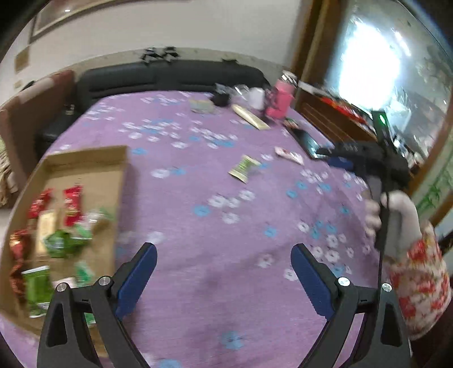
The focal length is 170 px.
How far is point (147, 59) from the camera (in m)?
1.036
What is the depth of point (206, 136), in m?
0.388
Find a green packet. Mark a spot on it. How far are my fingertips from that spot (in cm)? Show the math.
Where the fingertips would meet: at (223, 240), depth ≈ 13.1 cm
Green packet: at (243, 169), depth ≈ 30.4 cm
Forward = object depth − fingertip depth = 30.4 − 13.1 = 17.3 cm
Right of the fingertips ≈ 3.6 cm
Down from the fingertips ≈ -8.1 cm
Straight-line distance = √(forward² + right² + down²) = √(17.3² + 3.6² + (-8.1)²) = 19.4 cm
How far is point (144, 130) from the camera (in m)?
0.366
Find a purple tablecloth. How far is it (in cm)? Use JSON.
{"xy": [215, 181], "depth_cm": 29.0}
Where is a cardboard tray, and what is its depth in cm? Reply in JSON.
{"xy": [93, 158], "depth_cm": 24.5}
